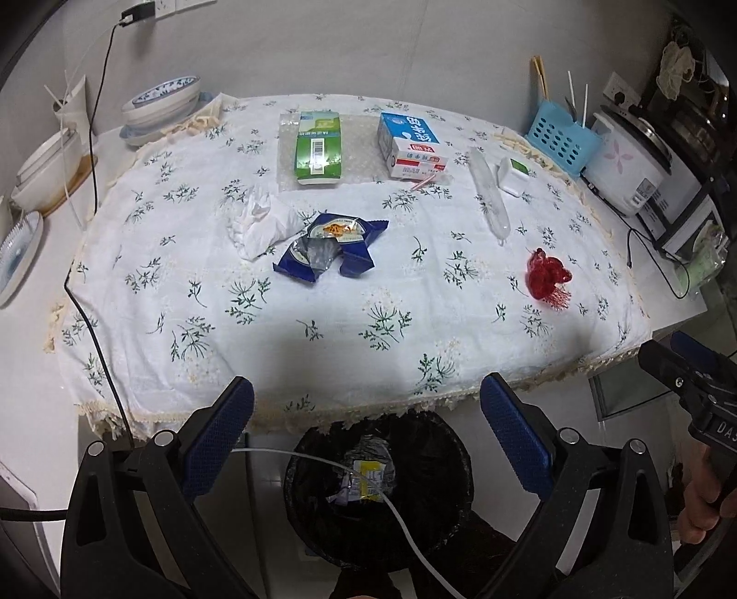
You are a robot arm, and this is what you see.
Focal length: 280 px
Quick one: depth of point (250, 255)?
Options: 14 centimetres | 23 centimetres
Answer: 23 centimetres
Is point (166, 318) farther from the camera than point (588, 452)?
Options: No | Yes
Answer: Yes
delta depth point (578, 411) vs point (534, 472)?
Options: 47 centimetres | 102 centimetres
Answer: 102 centimetres
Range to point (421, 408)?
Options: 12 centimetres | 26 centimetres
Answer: 26 centimetres
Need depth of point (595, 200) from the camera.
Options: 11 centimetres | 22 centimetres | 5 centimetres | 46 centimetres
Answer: 46 centimetres
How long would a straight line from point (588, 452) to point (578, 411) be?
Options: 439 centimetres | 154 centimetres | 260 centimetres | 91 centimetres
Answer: 154 centimetres
